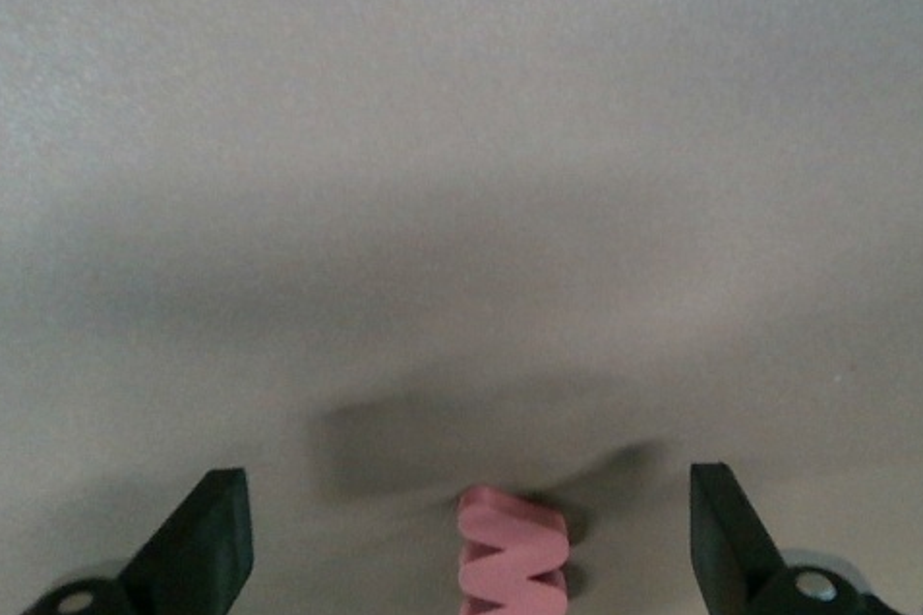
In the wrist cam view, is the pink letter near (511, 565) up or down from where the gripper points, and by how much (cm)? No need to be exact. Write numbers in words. Two centimetres down.
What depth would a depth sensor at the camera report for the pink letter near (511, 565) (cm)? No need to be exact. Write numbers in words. Sixteen centimetres.
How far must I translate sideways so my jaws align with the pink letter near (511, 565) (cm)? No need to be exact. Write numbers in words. One centimetre to the right.
